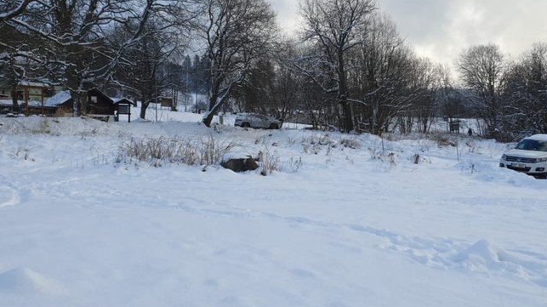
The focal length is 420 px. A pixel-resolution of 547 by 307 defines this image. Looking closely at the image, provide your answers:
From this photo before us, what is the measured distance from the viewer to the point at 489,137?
4645 cm

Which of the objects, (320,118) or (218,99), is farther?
(320,118)

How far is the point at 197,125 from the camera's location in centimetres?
3173

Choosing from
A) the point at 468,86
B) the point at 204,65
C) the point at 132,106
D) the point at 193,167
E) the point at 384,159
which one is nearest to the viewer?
the point at 193,167

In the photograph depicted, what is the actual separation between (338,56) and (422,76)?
21180 millimetres

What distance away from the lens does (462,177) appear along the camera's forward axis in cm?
1373

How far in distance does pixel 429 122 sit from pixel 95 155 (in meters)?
61.5

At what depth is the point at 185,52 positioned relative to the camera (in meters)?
31.5

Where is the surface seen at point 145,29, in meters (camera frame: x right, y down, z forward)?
(-8.80, -8.57, 28.86)

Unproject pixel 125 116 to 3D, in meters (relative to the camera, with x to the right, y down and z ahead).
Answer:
(-22.92, -5.90, 66.20)

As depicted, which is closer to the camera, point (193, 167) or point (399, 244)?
point (399, 244)

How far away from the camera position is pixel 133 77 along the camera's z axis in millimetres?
34224

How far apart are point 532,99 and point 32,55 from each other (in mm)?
39616

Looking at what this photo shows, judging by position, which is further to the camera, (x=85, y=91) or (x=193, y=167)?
(x=85, y=91)

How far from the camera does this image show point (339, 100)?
35210 mm

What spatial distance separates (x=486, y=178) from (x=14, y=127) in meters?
18.7

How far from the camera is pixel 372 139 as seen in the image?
28916 mm

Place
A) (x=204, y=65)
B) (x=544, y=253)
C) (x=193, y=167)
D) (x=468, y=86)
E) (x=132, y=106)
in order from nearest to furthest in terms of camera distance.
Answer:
(x=544, y=253) < (x=193, y=167) < (x=204, y=65) < (x=468, y=86) < (x=132, y=106)

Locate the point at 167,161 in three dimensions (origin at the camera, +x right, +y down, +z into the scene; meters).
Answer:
(-3.10, 0.21, 12.49)

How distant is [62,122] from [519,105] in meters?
39.1

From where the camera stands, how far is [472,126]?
6672 centimetres

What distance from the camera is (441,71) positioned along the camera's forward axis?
66.4 metres

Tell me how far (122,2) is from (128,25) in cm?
146
